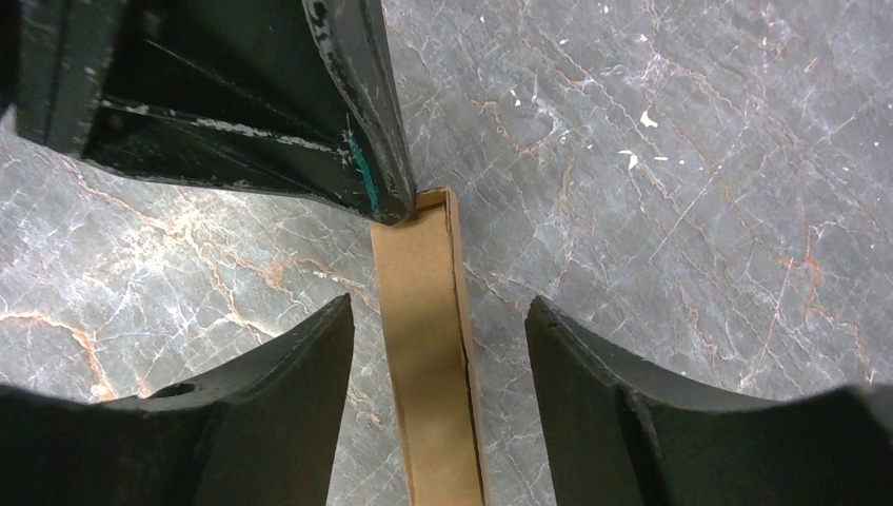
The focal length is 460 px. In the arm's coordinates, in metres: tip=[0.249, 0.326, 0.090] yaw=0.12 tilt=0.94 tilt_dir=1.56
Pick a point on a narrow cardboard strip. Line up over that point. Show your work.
Narrow cardboard strip: pixel (417, 247)
Where the gripper would land: (439, 305)
Offset right in the image ≈ -0.008 m
Offset up in the image ≈ 0.019 m
Image right, in the arm's axes = (cos(yaw), sin(yaw)) = (cos(0.12), sin(0.12)) = (0.993, 0.120)
Image up, in the arm's axes = (-sin(yaw), cos(yaw)) = (-0.120, 0.993)
Move = offset right × image right + offset up × image up = -0.008 × (0.993, 0.120) + 0.019 × (-0.120, 0.993) = (-0.010, 0.018) m
Target = tip + move = (0.249, 0.326) + (-0.010, 0.018) = (0.239, 0.344) m
Length of the move = √((-0.010)² + 0.018²) = 0.021 m
Lined up before the move (within 0.02 m)? 0.021 ≥ 0.02, so no
